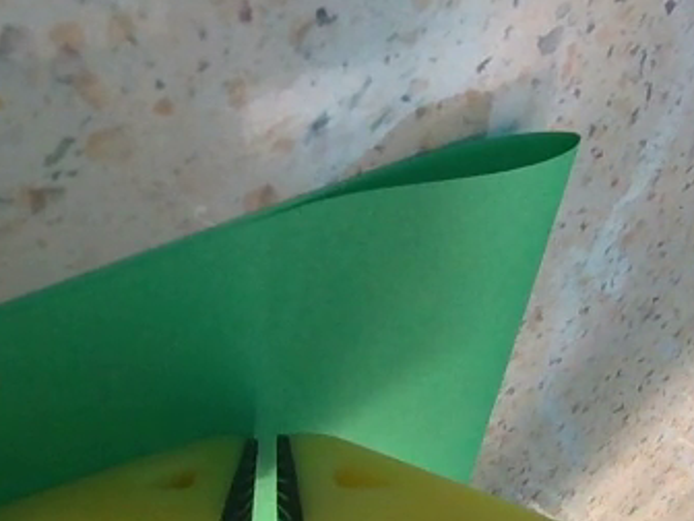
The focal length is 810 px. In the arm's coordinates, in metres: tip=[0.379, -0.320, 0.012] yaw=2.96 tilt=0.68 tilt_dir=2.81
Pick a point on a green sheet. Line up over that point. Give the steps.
Green sheet: at (354, 309)
Spot straight below the gripper: (259, 467)
Gap right in the picture ≈ 0.013 m
Gap up in the picture ≈ 0.017 m
Picture right, in the arm's axes = (cos(yaw), sin(yaw)) = (cos(2.96), sin(2.96)) = (-0.984, 0.181)
Picture up, in the arm's axes = (-sin(yaw), cos(yaw)) = (-0.181, -0.984)
Move = gap right · picture right + gap up · picture up = 0.013 · (-0.984, 0.181) + 0.017 · (-0.181, -0.984) = (-0.016, -0.014) m
Target = tip + move = (0.379, -0.320) + (-0.016, -0.014) = (0.363, -0.334) m
Distance to move = √((-0.016)² + (-0.014)²) = 0.021 m
Lined up before the move (within 0.02 m)? 0.021 ≥ 0.02, so no
